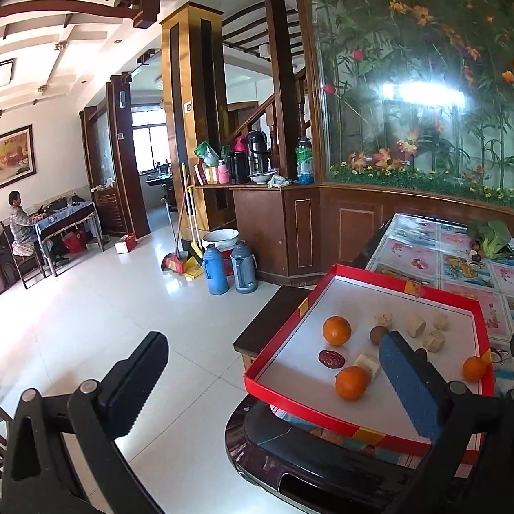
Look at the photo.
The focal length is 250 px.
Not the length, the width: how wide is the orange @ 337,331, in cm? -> 3 centimetres.
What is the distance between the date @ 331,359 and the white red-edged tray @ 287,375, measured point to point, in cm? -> 5 centimetres.
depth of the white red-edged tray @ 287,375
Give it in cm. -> 24 centimetres.
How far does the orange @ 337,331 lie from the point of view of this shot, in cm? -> 26 centimetres.
